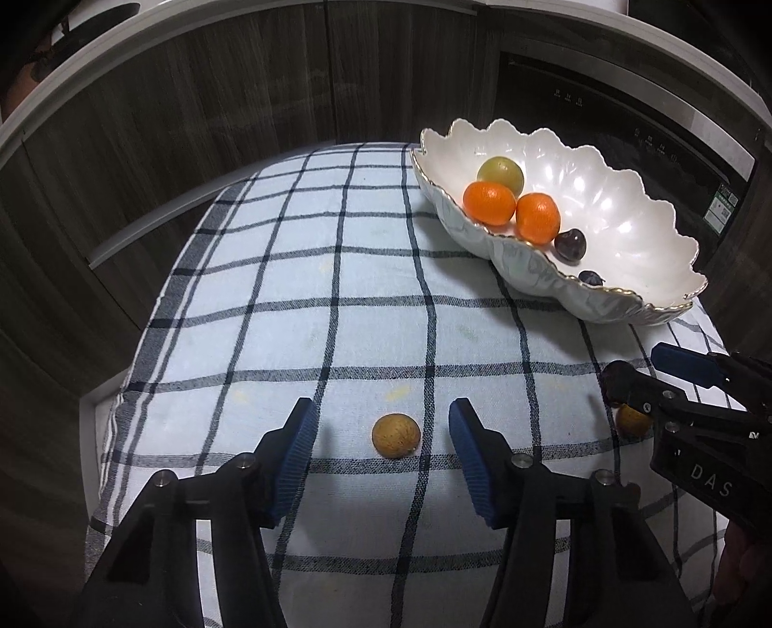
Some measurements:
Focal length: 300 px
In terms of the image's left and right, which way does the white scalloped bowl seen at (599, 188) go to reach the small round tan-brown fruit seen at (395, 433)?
left
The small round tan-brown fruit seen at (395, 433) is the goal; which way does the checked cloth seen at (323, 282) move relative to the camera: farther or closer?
closer
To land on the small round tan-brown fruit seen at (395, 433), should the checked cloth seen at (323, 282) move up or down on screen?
down
